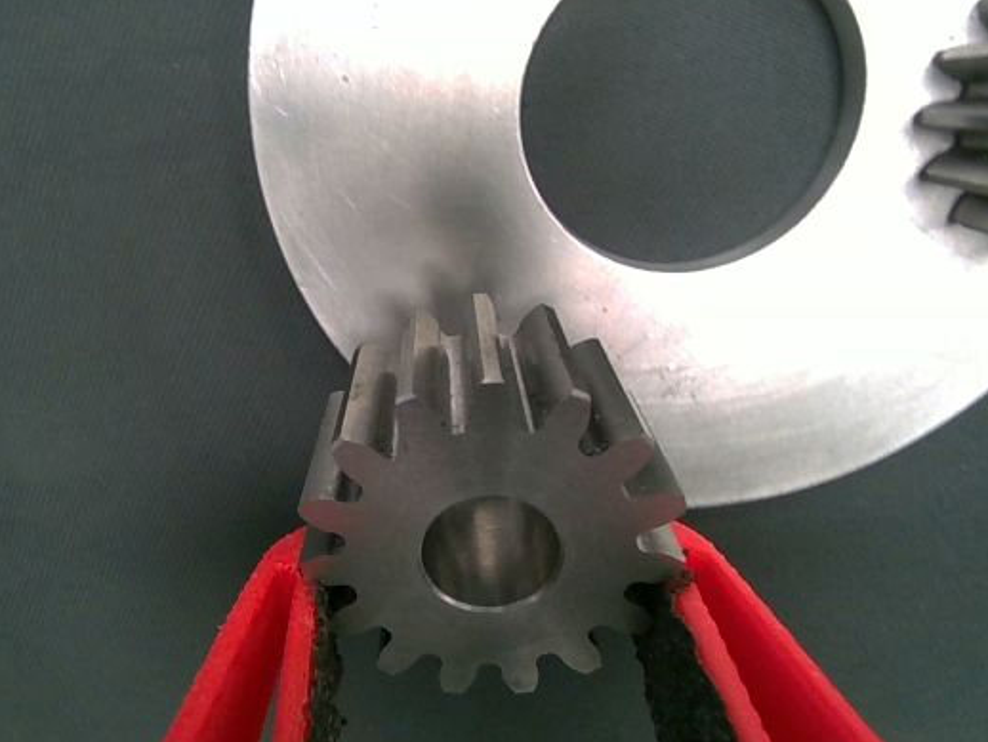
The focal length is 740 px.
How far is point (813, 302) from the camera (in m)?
0.119
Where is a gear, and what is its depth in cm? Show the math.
Location: (493, 493)
Opposite edges: (336, 586), (640, 415)
Size in the image = √((640 - 336)² + (586 - 415)²) = 349 px
Physical size ≈ 3.8 cm
Depth = focal length × physical size / size in the image = 740 × 3.8 / 349 = 8.1 cm
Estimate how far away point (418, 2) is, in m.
0.110
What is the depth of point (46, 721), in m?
0.175
